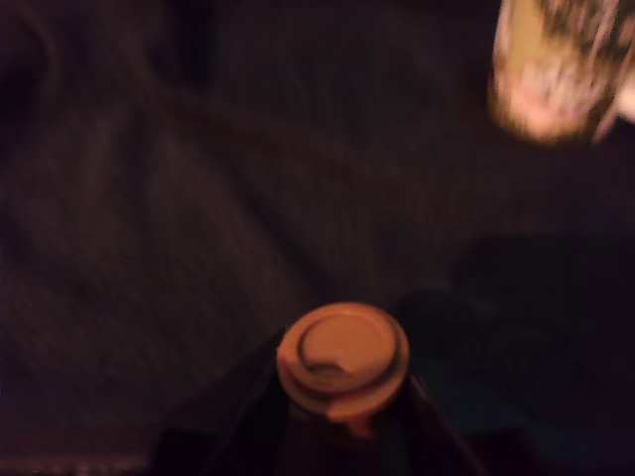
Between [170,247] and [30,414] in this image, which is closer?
[30,414]

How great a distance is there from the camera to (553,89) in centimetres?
21.8

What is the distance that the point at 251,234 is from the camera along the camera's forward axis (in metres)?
0.210

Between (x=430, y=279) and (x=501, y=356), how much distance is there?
40 mm

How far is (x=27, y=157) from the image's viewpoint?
252 mm

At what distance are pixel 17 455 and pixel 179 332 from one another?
6.5 centimetres

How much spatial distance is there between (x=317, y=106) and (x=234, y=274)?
12.9 centimetres

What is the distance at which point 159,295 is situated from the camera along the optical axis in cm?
19.1

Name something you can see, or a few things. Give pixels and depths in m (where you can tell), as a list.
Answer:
- copper-toned coffee capsule (342, 360)
- coffee cup (556, 69): 0.212 m

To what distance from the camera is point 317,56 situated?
314 millimetres

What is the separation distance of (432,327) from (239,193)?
0.374 feet

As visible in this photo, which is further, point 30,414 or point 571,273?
point 571,273

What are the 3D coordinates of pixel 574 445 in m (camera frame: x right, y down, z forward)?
(0.084, 0.067, 0.146)

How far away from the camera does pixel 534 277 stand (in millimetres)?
188

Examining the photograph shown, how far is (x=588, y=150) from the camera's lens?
0.235 metres

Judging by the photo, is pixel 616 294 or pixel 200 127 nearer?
pixel 616 294

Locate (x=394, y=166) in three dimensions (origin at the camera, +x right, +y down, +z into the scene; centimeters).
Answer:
(4.1, -3.8, 23.5)

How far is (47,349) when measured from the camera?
17.7 centimetres
